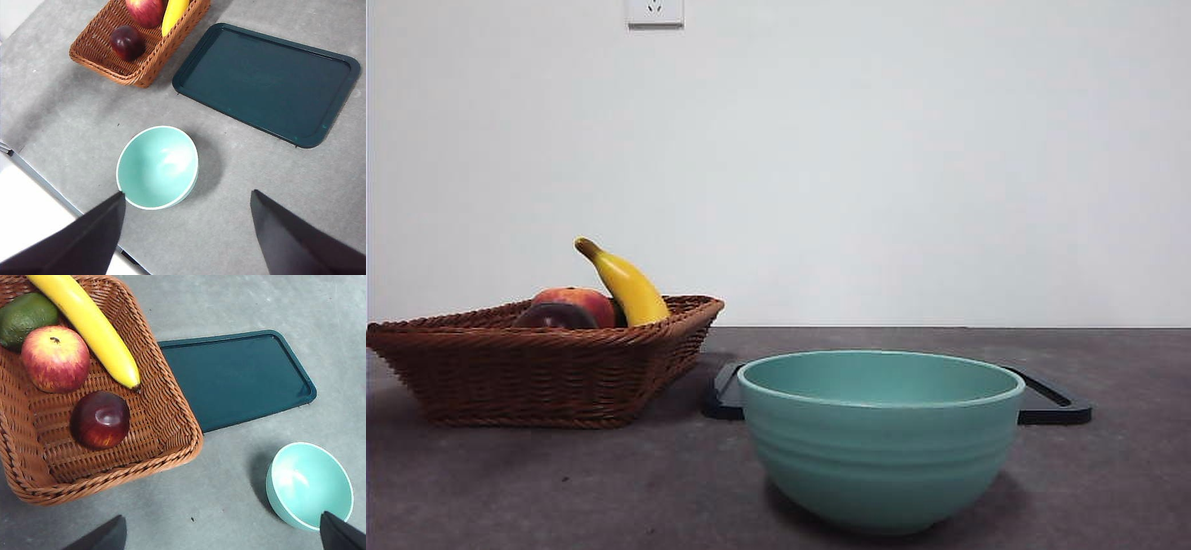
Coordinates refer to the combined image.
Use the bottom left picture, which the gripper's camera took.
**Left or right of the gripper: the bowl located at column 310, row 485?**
right

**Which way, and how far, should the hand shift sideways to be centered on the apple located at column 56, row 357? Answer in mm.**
left 178 mm

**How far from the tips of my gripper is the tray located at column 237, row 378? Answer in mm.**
424 mm

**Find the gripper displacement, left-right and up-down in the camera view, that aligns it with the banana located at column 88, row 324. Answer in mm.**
left 166 mm; up 71 mm

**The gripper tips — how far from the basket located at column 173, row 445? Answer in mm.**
276 mm

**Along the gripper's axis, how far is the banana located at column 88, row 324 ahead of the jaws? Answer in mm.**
314 mm

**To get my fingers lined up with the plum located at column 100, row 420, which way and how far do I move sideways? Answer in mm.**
left 131 mm

